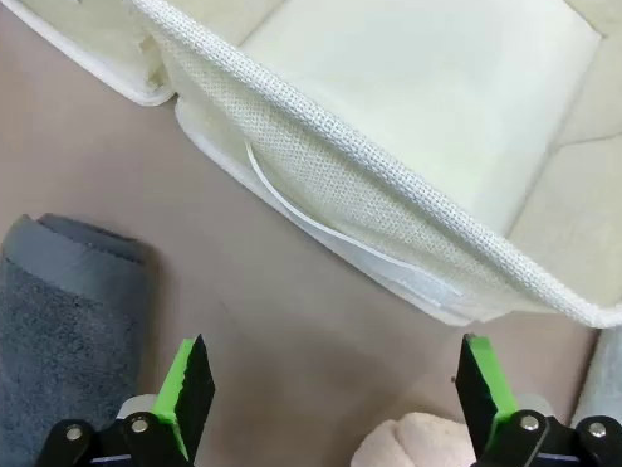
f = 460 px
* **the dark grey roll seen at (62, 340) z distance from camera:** 16.9 cm
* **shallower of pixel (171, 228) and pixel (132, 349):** pixel (132, 349)
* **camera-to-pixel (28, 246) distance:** 17.4 cm
